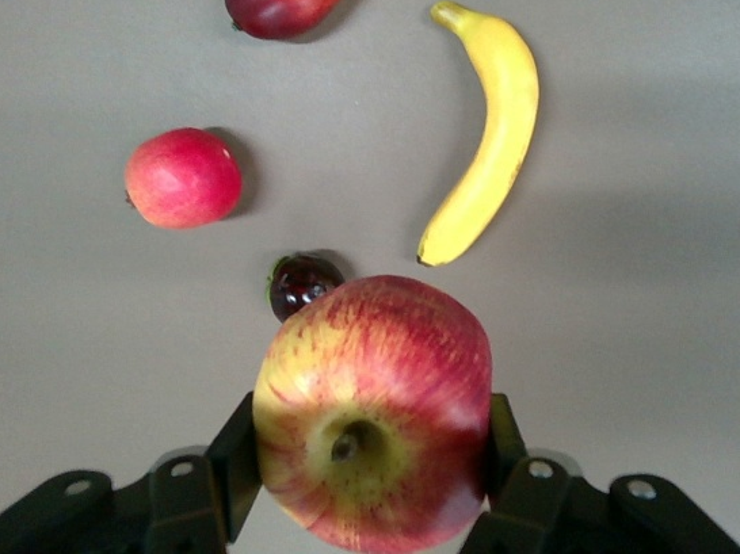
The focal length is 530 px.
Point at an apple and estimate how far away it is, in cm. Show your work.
Pixel: (372, 394)
Edge pixels: (254, 406), (488, 420)
Size in pixels = √((488 − 254)² + (420 − 406)²) = 234 px
Real size ≈ 5.9 cm
Distance from the camera = focal length × real size ÷ size in pixels = 530 × 5.9 ÷ 234 = 13.4 cm
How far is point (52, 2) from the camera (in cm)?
40.5
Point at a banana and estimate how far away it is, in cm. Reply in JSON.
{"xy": [502, 58], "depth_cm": 34.6}
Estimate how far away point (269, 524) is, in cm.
51.8
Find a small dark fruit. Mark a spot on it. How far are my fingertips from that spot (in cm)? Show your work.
Where the fingertips would meet: at (375, 433), depth ≈ 16.4 cm
Small dark fruit: at (302, 277), depth ≈ 39.4 cm
Ahead = object depth − fingertip depth = 39.4 − 16.4 = 23.0 cm
Right of the fingertips ≈ -6.9 cm
Down from the fingertips ≈ -3.1 cm
Distance = √(ahead² + right² + down²) = √(23.0² + (-6.9)² + (-3.1)²) = 24.2 cm
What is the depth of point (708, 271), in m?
0.404
